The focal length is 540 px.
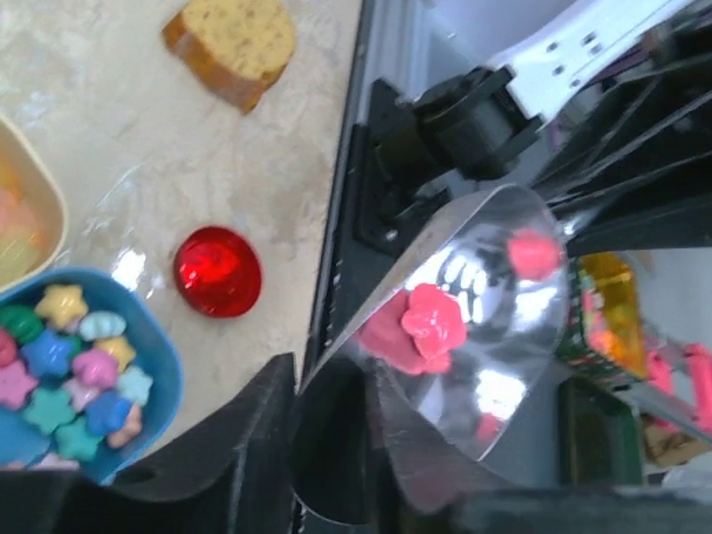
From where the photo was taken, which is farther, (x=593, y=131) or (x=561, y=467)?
(x=561, y=467)

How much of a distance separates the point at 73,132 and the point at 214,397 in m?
0.19

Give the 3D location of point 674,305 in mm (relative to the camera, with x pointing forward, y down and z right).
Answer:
(2235, 162, 1345)

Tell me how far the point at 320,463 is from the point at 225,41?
36.6cm

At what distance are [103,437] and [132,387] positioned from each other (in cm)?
2.9

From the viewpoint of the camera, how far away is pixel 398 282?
0.513 ft

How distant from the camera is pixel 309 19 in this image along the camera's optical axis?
1.746ft

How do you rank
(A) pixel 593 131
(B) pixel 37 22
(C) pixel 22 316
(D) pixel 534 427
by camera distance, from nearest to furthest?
(A) pixel 593 131 < (C) pixel 22 316 < (B) pixel 37 22 < (D) pixel 534 427

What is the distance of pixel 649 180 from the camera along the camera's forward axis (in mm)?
176

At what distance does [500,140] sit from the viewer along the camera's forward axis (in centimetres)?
43.2

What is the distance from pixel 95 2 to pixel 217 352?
0.26 m

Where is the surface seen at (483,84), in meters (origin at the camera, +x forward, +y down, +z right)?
(0.418, -0.142, 0.099)

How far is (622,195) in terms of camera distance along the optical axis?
7.12 inches

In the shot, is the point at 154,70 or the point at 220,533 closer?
the point at 220,533

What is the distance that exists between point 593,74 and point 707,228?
29.4 cm

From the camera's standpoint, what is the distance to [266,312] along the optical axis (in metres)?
0.40

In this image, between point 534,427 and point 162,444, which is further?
point 534,427

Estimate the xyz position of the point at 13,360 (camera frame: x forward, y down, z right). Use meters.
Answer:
(0.261, 0.046, -0.170)

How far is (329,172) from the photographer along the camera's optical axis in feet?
1.60

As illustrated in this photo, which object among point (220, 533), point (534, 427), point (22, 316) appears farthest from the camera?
point (534, 427)

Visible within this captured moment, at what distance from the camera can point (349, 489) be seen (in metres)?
0.14

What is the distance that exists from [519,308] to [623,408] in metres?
0.70

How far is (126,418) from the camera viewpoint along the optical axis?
11.16 inches
